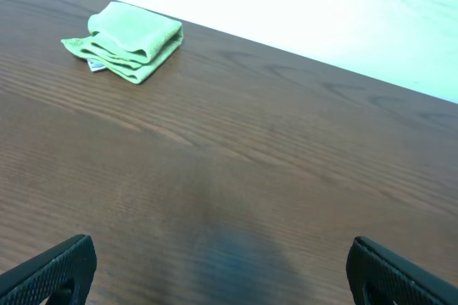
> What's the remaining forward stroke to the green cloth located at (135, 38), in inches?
Roughly 13.8 in.
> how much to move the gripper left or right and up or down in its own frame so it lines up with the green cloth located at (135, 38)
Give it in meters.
Move 0.120 m left and 0.048 m up.
